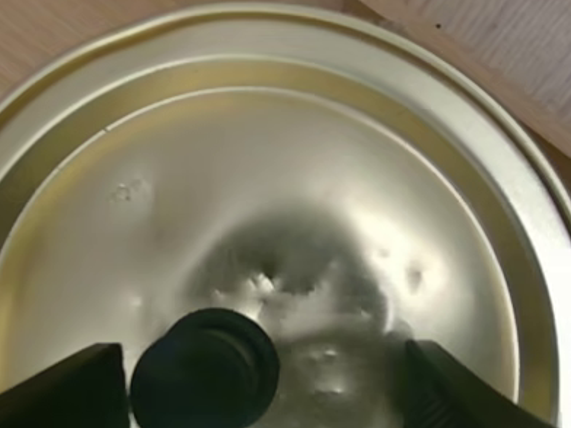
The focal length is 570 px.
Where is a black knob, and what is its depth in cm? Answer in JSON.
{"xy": [203, 385], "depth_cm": 10.5}
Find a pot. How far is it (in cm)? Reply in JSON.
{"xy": [277, 163], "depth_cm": 13.7}
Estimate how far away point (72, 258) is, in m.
0.14
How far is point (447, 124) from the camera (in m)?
0.13
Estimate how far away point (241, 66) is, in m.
0.14
